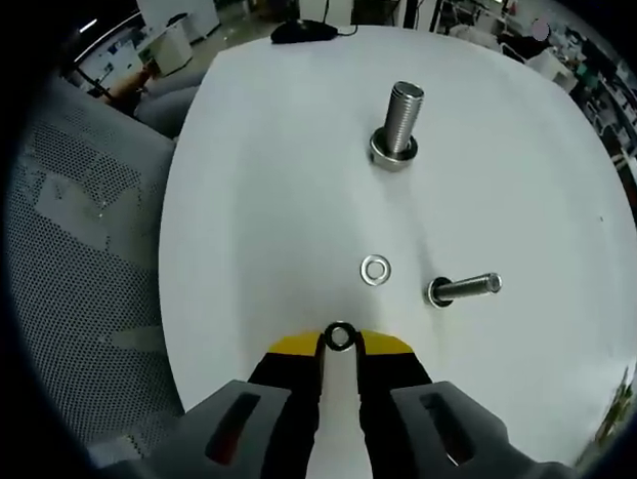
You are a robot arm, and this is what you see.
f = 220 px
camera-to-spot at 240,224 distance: 14.8 centimeters
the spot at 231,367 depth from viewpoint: 11.8 centimeters
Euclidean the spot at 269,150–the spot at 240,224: 6.7 centimeters
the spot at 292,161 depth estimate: 16.0 centimeters
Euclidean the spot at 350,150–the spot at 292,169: 4.8 centimeters
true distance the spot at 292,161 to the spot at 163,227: 12.8 centimeters
